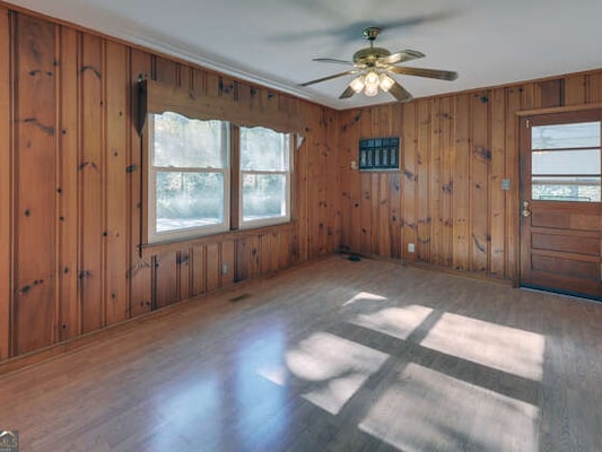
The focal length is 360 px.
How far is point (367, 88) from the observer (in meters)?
2.96

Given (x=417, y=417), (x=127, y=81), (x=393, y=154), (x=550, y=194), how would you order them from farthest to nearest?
(x=393, y=154) → (x=550, y=194) → (x=127, y=81) → (x=417, y=417)

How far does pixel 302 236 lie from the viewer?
5523 millimetres

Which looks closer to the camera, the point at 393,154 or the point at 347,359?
the point at 347,359

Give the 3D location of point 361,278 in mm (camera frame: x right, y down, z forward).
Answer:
(818, 700, 4835)

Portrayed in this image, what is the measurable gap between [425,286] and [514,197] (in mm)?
1550

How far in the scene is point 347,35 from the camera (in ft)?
10.0

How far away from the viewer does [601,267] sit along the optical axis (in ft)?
12.6

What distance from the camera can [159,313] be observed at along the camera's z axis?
11.7 feet

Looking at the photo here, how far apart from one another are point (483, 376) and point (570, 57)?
125 inches

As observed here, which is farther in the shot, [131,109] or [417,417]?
[131,109]

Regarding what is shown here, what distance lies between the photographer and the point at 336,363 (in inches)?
103

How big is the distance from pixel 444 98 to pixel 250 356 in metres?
4.22

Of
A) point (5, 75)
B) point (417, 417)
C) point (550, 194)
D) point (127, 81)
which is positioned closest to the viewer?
point (417, 417)

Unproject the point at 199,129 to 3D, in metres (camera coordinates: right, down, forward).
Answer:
(-1.09, -1.04, 3.96)

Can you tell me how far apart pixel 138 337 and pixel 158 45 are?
8.36 ft

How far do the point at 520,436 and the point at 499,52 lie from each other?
10.5 feet

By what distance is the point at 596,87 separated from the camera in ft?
12.5

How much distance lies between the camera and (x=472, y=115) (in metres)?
4.72

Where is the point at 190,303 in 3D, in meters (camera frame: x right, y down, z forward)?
(-1.16, 0.81, 3.88)

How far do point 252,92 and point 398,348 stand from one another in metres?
3.37

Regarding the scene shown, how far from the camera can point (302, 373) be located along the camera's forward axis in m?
2.48

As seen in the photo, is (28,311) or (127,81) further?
(127,81)
